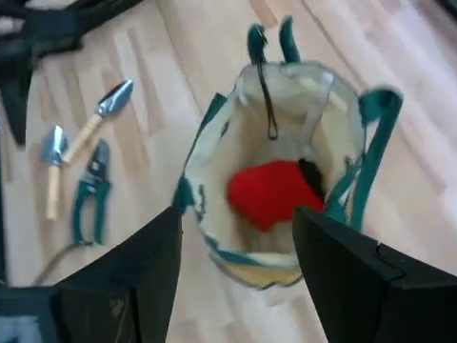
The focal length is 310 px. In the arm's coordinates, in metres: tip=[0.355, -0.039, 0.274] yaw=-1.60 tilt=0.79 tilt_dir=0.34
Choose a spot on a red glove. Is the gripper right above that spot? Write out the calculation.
Red glove: pixel (268, 189)
Going straight down, the gripper lands at: (307, 268)
Error right in the picture: about -0.027 m
Error up in the picture: about 0.078 m
Picture right, in the arm's axes = (cos(yaw), sin(yaw)) = (cos(-1.60), sin(-1.60)) = (-0.029, -1.000)
Picture up, in the arm's axes = (-sin(yaw), cos(yaw)) = (1.000, -0.029)
Move = error right * picture right + error up * picture up = -0.027 * (-0.029, -1.000) + 0.078 * (1.000, -0.029) = (0.079, 0.025) m
Target = tip + move = (0.355, -0.039) + (0.079, 0.025) = (0.434, -0.014) m
Length of the move = sqrt(0.079^2 + 0.025^2) = 0.083 m
Lined up (within 0.02 m)? 0.083 >= 0.02, so no
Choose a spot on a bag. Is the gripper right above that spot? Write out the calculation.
Bag: pixel (293, 115)
Going straight down, the gripper lands at: (307, 268)
Error right in the picture: about 0.007 m (as if seen from straight overhead; perspective puts the point's pixel left of the landing spot)
Error up in the picture: about 0.160 m
Picture right, in the arm's axes = (cos(yaw), sin(yaw)) = (cos(-1.60), sin(-1.60)) = (-0.029, -1.000)
Picture up, in the arm's axes = (-sin(yaw), cos(yaw)) = (1.000, -0.029)
Move = error right * picture right + error up * picture up = 0.007 * (-0.029, -1.000) + 0.160 * (1.000, -0.029) = (0.160, -0.012) m
Target = tip + move = (0.355, -0.039) + (0.160, -0.012) = (0.515, -0.051) m
Length of the move = sqrt(0.160^2 + (-0.012)^2) = 0.160 m
Lined up (within 0.02 m)? 0.160 >= 0.02, so no
